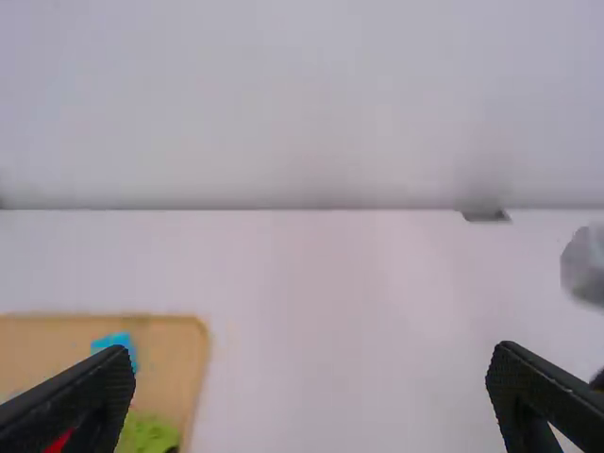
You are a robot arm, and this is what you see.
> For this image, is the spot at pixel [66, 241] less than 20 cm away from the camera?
no
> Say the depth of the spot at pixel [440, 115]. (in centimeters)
48.5
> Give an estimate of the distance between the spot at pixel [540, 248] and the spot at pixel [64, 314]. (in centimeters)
58.4
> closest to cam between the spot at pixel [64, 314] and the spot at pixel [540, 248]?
spot at pixel [64, 314]
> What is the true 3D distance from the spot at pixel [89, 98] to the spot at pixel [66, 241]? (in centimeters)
19.5
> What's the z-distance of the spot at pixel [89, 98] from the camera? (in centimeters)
47.4
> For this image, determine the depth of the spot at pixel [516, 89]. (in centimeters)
46.1
